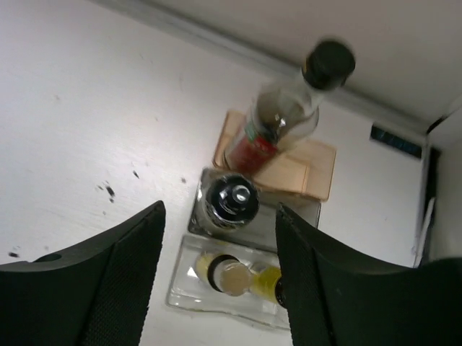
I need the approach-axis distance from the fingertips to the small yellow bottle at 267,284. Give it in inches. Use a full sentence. Along where the gripper points, the separation between its tips and the small yellow bottle at 267,284 is 0.9 in.
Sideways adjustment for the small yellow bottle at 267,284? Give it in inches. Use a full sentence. The arm's lateral step to align the jaws with the small yellow bottle at 267,284 is 1.8 in right.
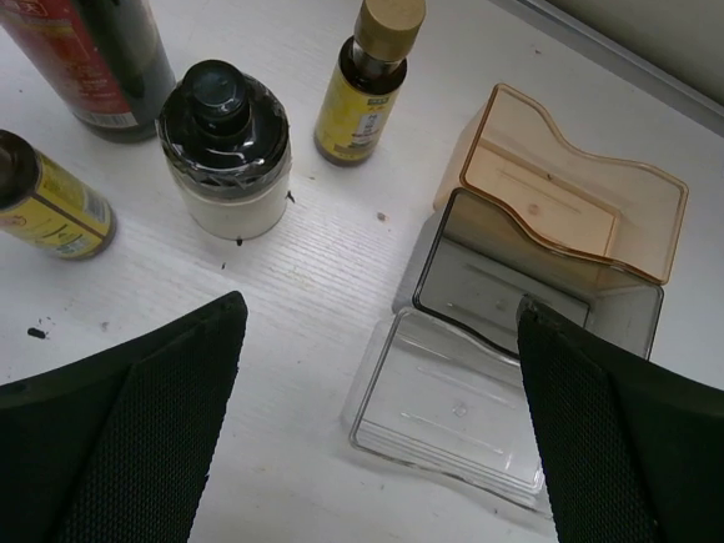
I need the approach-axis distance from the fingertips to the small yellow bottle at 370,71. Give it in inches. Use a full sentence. Along where the gripper points, the separation between its tips and the small yellow bottle at 370,71 is 5.5 in.
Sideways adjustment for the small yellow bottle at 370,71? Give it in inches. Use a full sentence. The arm's lateral step to align the jaws with the small yellow bottle at 370,71 is 0.4 in left.
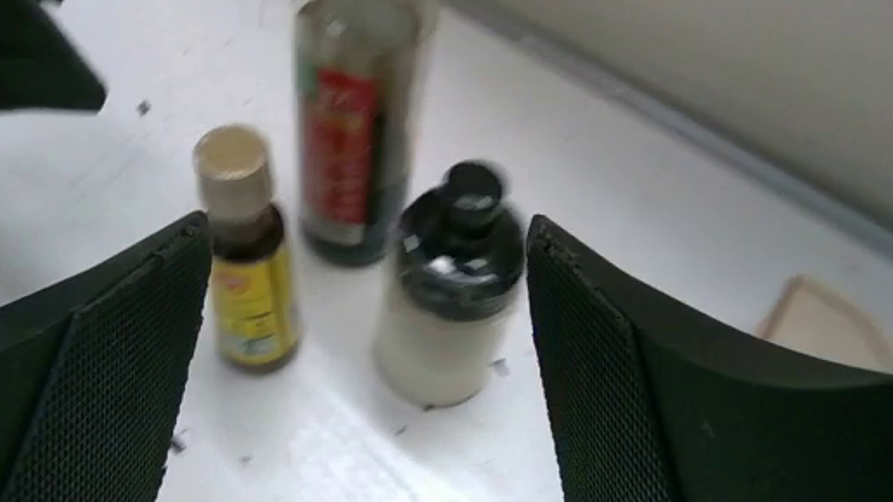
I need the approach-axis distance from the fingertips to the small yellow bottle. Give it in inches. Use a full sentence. Along where the gripper points, the separation between its tips and the small yellow bottle is 2.3 in.
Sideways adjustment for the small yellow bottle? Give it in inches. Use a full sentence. The arm's lateral step to align the jaws with the small yellow bottle is 2.2 in left.
